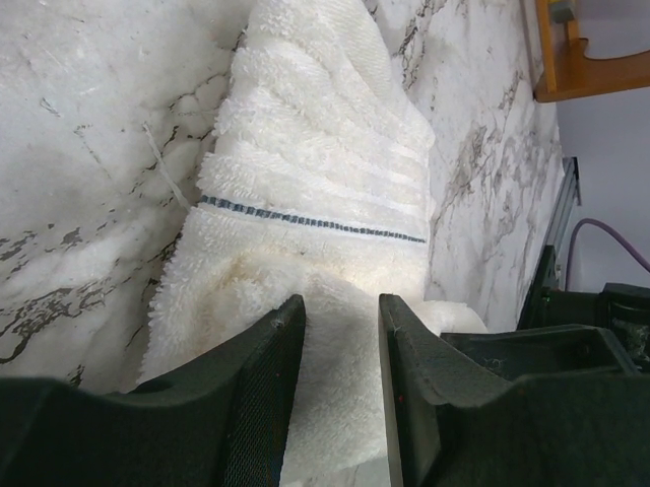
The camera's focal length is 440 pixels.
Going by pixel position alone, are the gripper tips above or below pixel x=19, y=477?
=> above
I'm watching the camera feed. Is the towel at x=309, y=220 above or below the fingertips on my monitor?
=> above
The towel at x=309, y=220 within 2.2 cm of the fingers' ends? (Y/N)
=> N
